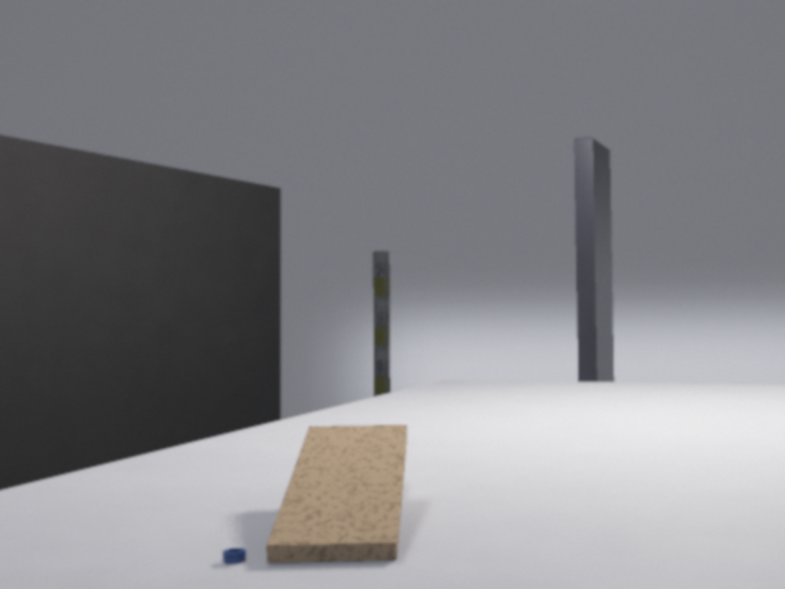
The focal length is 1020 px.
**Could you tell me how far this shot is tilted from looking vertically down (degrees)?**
90

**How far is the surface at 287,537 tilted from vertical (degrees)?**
75

